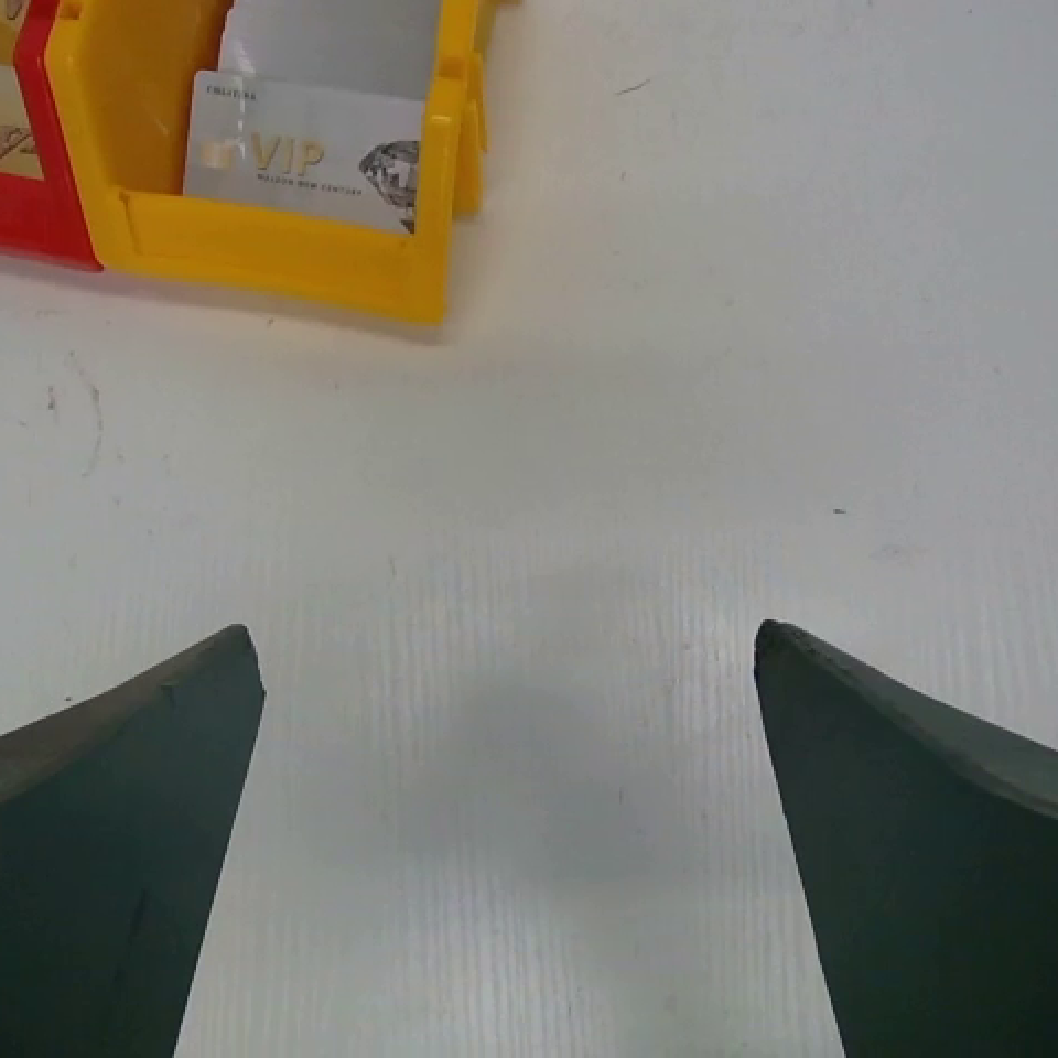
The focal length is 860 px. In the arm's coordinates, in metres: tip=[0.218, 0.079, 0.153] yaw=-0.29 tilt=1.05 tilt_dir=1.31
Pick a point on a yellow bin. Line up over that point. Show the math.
Yellow bin: pixel (124, 56)
Where the gripper would land: (536, 662)
Gap right in the picture ≈ -0.125 m
Gap up in the picture ≈ 0.185 m
Picture right, in the arm's axes = (cos(yaw), sin(yaw)) = (cos(-0.29), sin(-0.29)) = (0.958, -0.286)
Picture up, in the arm's axes = (-sin(yaw), cos(yaw)) = (0.286, 0.958)
Move = gap right · picture right + gap up · picture up = -0.125 · (0.958, -0.286) + 0.185 · (0.286, 0.958) = (-0.067, 0.213) m
Target = tip + move = (0.218, 0.079) + (-0.067, 0.213) = (0.151, 0.292) m
Length of the move = √((-0.067)² + 0.213²) = 0.223 m
Lined up to begin with (within 0.02 m)? 0.223 ≥ 0.02, so no
